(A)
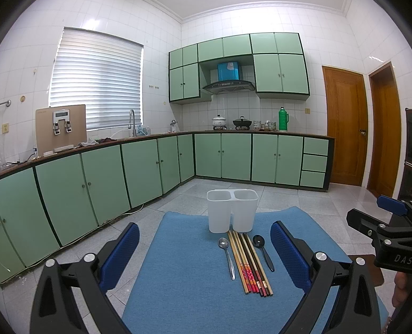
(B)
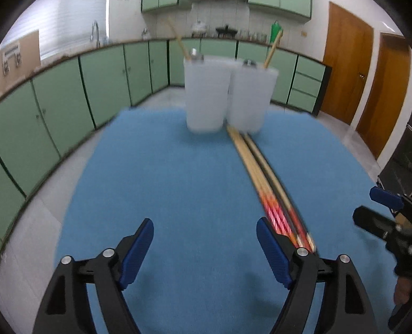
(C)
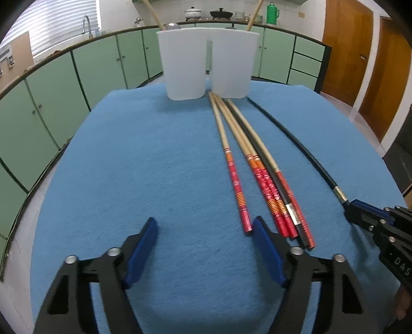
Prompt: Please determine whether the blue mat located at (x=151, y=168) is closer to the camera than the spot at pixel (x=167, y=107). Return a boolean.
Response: true

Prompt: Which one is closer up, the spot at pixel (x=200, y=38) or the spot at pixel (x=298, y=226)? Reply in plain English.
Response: It looks like the spot at pixel (x=298, y=226) is nearer.

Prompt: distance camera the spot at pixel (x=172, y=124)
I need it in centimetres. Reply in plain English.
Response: Roughly 20.6cm from the viewpoint.

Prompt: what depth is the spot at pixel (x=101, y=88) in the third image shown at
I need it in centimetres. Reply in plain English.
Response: Its depth is about 112.7cm.

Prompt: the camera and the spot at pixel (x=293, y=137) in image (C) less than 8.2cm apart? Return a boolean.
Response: false

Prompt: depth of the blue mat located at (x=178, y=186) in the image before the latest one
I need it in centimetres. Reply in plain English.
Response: 19.3cm.

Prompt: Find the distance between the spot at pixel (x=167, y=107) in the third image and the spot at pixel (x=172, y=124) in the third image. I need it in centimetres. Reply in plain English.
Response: The distance is about 5.5cm.

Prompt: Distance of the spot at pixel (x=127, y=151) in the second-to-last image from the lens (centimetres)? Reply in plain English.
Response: The spot at pixel (x=127, y=151) in the second-to-last image sits about 23.8cm away.

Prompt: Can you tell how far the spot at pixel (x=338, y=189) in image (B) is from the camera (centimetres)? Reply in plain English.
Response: That's 19.9cm.

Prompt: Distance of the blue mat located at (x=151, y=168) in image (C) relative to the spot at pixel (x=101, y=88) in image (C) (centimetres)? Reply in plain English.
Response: Looks like 150.3cm.

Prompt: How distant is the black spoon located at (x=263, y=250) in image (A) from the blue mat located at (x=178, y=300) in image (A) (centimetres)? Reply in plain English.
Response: My estimate is 25.7cm.

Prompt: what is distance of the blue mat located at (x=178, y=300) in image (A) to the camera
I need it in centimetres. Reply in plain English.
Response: The blue mat located at (x=178, y=300) in image (A) sits about 24.5cm away.

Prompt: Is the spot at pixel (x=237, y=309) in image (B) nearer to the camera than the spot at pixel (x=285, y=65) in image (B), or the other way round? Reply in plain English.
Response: The spot at pixel (x=237, y=309) in image (B) is the nearer one.

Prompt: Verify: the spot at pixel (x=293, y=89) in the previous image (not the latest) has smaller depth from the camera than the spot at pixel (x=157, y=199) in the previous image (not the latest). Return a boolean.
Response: false

